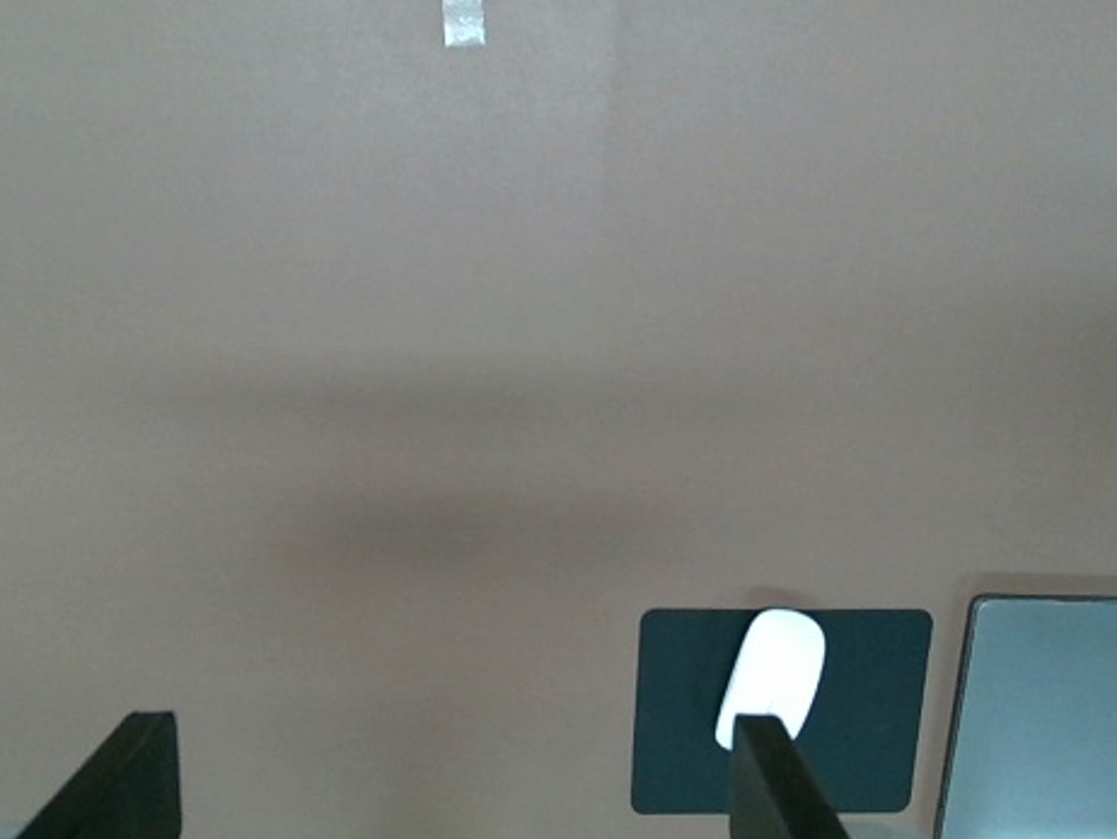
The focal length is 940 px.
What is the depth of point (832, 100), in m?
0.58
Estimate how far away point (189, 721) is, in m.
0.66
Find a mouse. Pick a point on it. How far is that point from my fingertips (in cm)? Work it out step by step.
Where the fingertips would meet: pixel (456, 734), depth ~ 16.4 cm
Mouse: pixel (779, 666), depth ~ 64.5 cm
Ahead = object depth - fingertip depth = 64.5 - 16.4 = 48.1 cm
Right of the fingertips ~ 19.3 cm
Down from the fingertips ~ 13.5 cm
Distance = sqrt(ahead**2 + right**2 + down**2) = sqrt(48.1**2 + 19.3**2 + 13.5**2) = 53.6 cm
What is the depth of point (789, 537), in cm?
64.1
